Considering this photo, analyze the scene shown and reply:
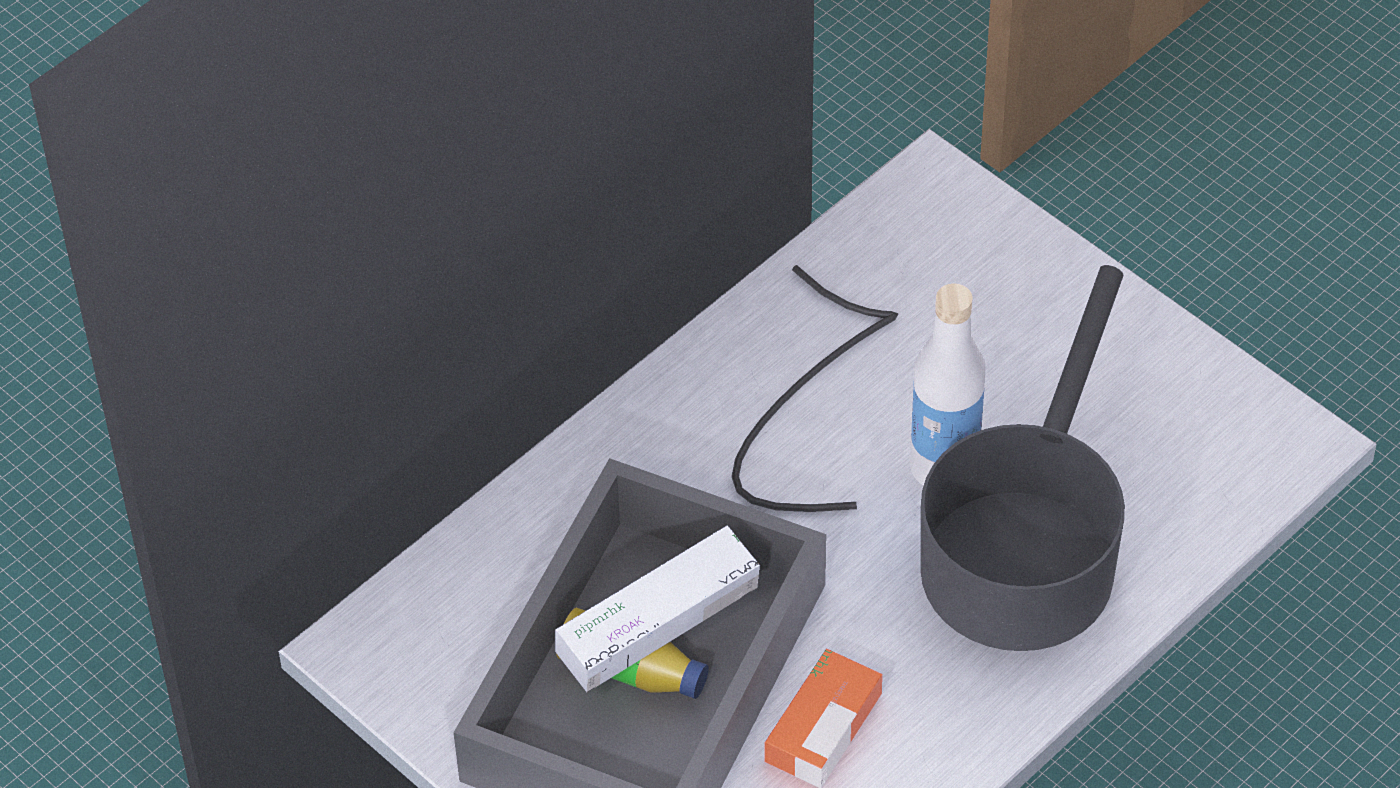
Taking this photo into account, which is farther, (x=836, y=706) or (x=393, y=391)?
(x=393, y=391)

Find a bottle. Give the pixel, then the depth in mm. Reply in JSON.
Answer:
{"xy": [946, 382], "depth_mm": 3225}

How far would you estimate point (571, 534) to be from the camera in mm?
3227

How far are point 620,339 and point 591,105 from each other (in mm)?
356

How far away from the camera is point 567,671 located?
10.597 feet

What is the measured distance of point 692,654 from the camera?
3238 mm

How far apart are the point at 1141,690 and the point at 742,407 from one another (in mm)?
885

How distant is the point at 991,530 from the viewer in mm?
3310

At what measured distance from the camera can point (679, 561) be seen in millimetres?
3180

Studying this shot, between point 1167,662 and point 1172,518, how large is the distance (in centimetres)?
83.6

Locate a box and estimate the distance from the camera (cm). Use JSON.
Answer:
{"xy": [823, 718], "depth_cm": 316.4}

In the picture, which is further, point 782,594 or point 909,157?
point 909,157

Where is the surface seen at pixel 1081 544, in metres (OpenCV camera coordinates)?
(0.327, 0.129, 3.300)

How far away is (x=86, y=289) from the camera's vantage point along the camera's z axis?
9.965ft

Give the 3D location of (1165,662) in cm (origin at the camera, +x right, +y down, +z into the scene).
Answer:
(49.9, 28.8, 413.0)

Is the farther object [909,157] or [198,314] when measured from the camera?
[909,157]

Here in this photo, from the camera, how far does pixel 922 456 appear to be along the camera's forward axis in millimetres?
3314

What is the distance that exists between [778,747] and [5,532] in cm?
139.4

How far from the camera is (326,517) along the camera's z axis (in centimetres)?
350.9
